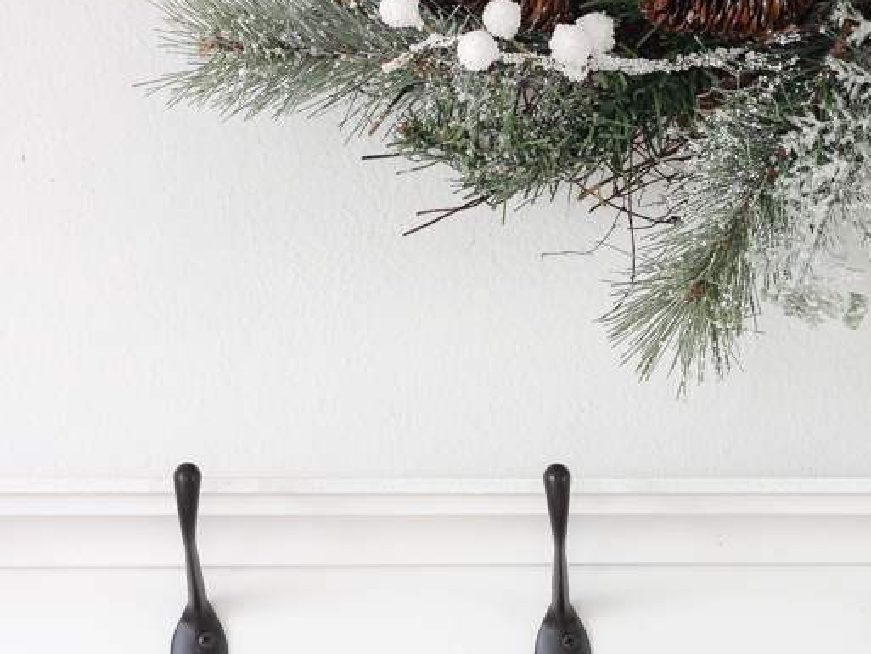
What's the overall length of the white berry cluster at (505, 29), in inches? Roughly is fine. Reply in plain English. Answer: The physical length of the white berry cluster at (505, 29) comes to roughly 4 in.
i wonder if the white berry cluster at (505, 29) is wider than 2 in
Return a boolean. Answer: false
